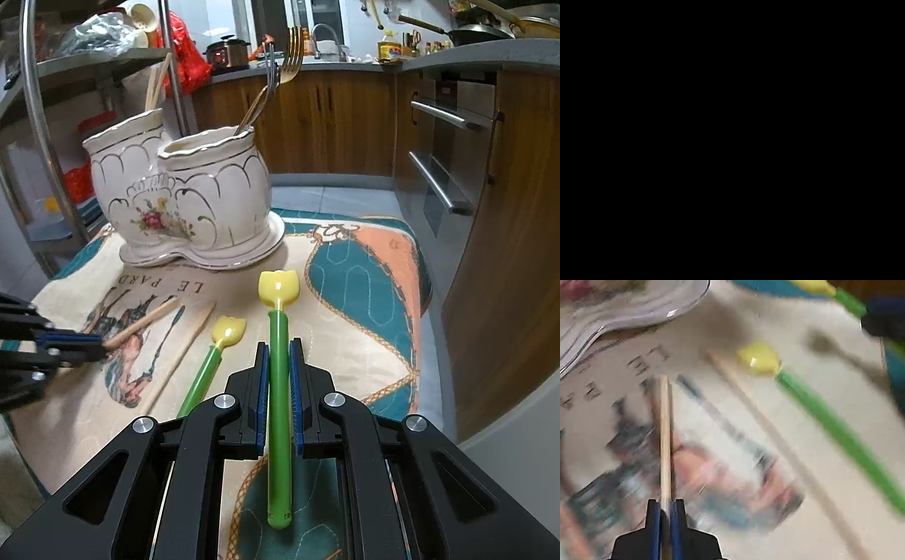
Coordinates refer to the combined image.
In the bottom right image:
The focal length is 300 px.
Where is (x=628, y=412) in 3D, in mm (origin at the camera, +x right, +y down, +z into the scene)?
(-56, -4, 155)

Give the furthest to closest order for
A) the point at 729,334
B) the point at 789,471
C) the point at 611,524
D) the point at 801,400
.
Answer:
the point at 729,334
the point at 801,400
the point at 789,471
the point at 611,524

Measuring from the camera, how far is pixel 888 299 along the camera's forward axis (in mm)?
151

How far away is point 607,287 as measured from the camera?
0.454ft

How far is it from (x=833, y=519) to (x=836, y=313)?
16.4cm

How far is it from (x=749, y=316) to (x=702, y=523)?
0.15 metres

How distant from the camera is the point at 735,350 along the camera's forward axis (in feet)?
0.62

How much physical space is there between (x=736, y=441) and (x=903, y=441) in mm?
106

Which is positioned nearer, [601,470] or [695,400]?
[601,470]

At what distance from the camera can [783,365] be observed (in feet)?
0.61

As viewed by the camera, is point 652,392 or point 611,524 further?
point 652,392

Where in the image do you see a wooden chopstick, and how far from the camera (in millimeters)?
(666, 440), 147 millimeters

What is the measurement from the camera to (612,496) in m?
0.13

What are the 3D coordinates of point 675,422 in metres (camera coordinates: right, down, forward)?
(-0.030, 0.001, 0.155)

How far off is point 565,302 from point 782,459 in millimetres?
134

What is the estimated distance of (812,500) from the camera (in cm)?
13.9

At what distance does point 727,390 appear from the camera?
6.72 inches

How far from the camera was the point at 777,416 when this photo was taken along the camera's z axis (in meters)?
0.16
